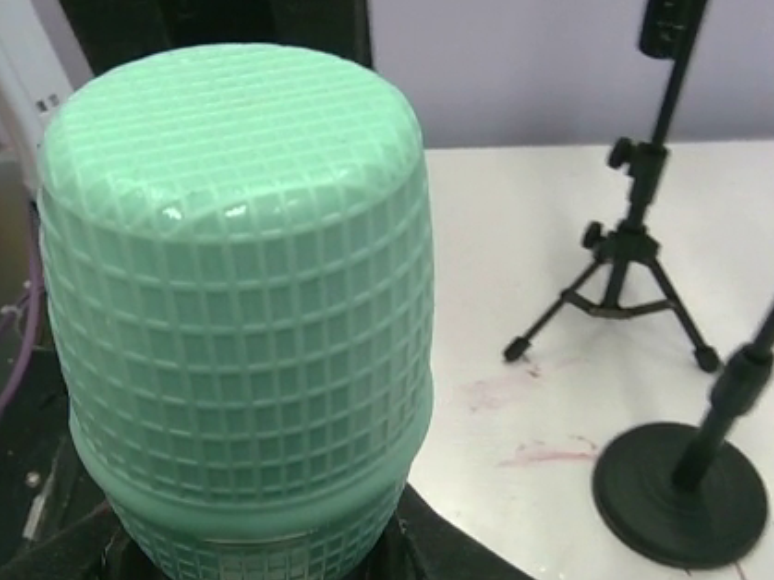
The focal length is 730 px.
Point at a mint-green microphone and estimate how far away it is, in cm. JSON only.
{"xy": [235, 215], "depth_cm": 6.1}
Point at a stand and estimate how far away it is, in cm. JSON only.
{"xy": [678, 494], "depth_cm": 48.0}
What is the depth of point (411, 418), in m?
0.087
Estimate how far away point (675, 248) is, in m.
0.650
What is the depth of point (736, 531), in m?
0.462
